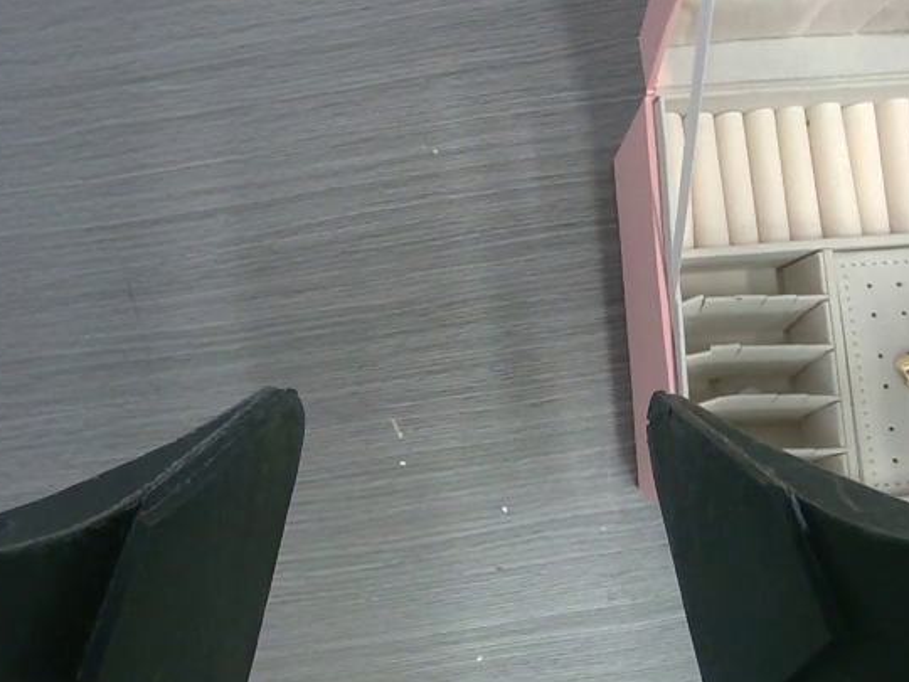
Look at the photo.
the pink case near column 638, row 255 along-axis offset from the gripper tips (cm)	13
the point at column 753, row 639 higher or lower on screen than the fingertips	lower
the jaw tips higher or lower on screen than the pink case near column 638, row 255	lower
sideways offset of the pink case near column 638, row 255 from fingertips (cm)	right by 7
